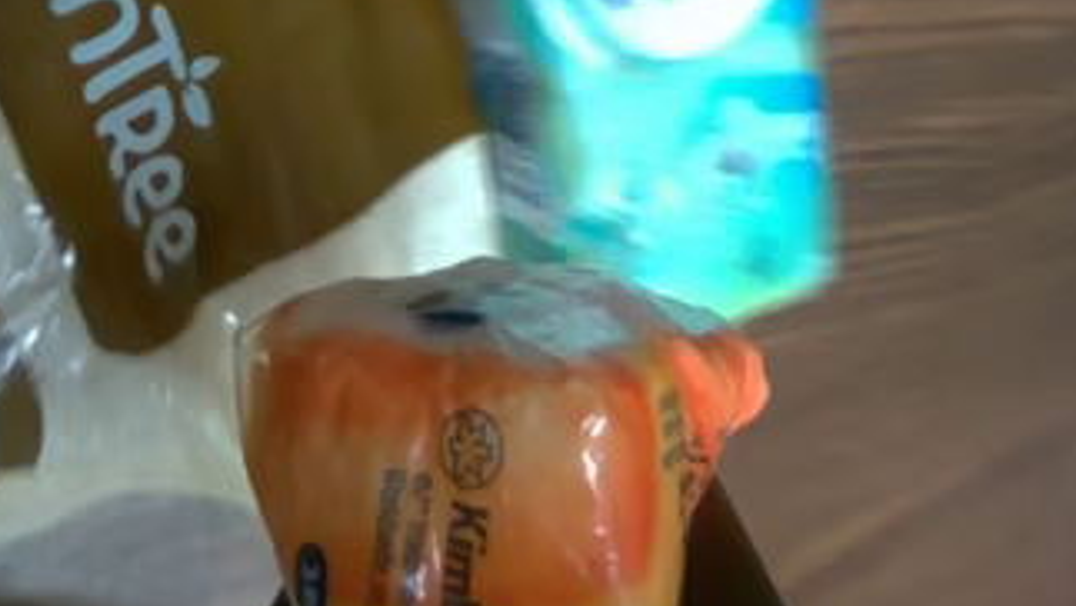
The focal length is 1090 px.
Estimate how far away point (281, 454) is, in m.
0.070
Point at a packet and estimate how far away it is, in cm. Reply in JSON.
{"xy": [501, 404], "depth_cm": 6.4}
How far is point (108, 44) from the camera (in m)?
0.116
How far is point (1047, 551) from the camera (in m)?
0.295
